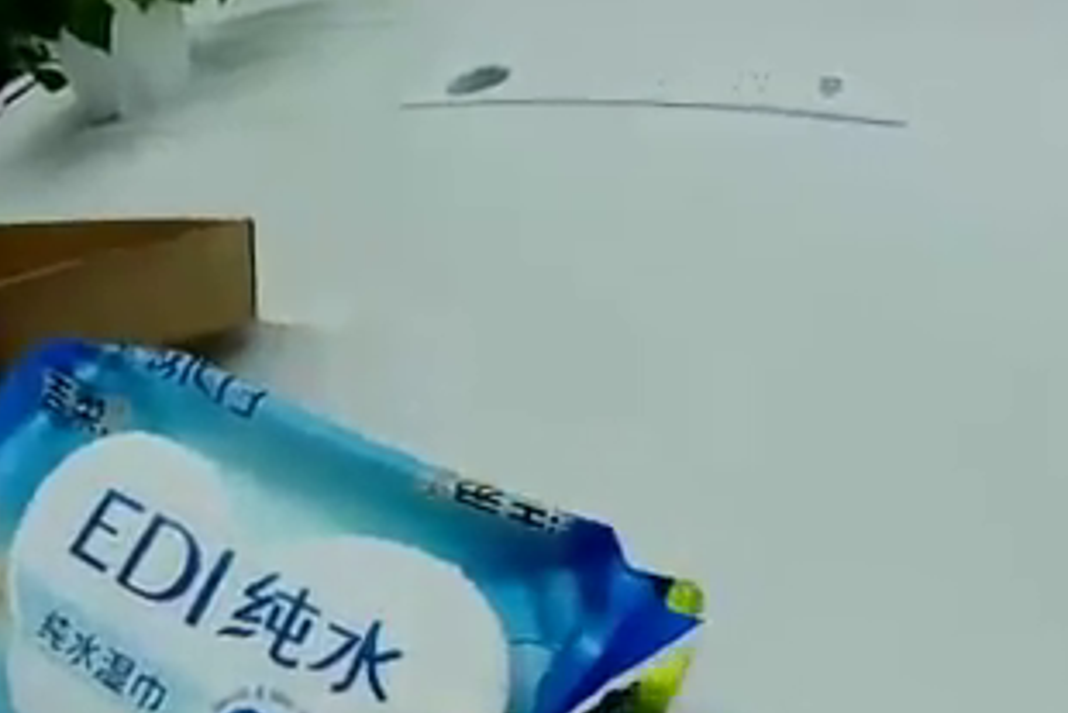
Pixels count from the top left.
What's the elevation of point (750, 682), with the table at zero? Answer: 0.0cm
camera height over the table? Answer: 16.2cm
